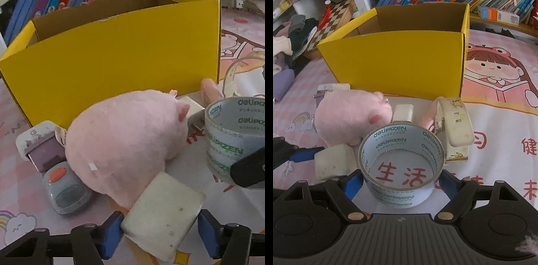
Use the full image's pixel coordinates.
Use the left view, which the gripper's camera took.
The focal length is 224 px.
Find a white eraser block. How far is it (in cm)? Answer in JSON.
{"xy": [163, 219], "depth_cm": 14.5}
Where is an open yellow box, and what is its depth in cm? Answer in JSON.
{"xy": [113, 53], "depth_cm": 20.1}
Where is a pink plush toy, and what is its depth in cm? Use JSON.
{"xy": [125, 140], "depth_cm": 14.8}
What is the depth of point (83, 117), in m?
0.160
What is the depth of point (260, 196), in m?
0.181
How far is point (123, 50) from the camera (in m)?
0.203
